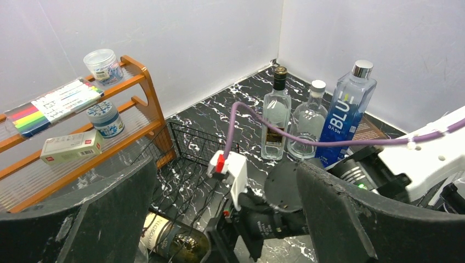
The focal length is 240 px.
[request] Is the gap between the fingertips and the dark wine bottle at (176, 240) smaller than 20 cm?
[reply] no
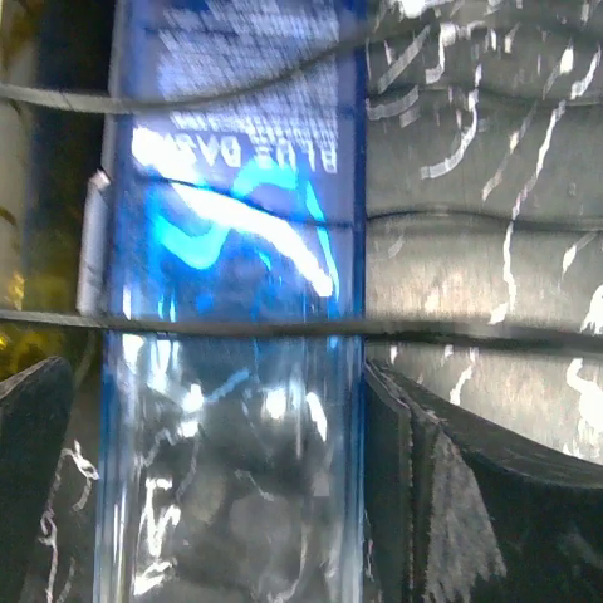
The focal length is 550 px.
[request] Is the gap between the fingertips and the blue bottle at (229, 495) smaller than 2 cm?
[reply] no
